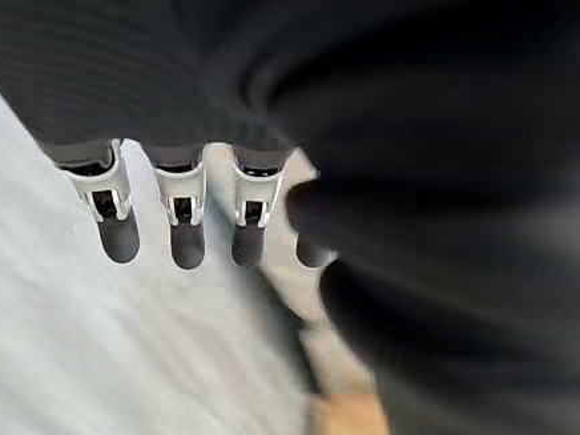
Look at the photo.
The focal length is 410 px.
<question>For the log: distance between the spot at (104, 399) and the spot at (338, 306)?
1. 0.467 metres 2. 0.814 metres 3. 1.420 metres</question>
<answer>2.</answer>
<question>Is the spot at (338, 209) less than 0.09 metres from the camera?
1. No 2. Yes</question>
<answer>2.</answer>
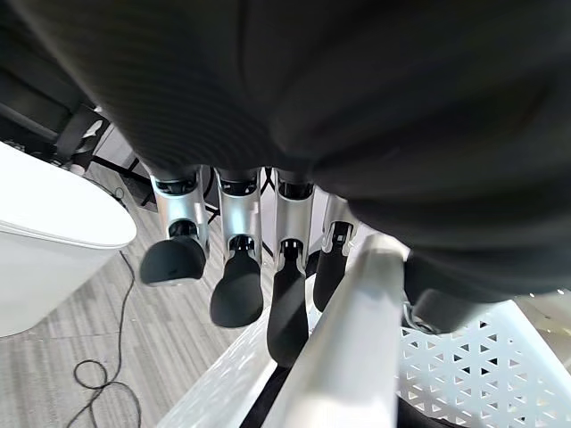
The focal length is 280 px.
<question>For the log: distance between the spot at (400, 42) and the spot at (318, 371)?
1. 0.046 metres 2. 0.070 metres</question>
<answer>2.</answer>
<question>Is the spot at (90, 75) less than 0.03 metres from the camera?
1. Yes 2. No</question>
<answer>2.</answer>
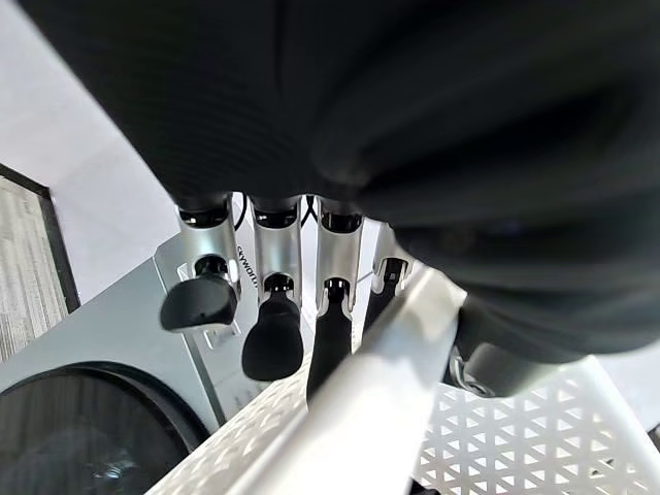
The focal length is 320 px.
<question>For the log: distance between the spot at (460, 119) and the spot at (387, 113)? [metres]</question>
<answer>0.012 metres.</answer>
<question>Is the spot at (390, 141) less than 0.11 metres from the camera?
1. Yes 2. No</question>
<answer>1.</answer>
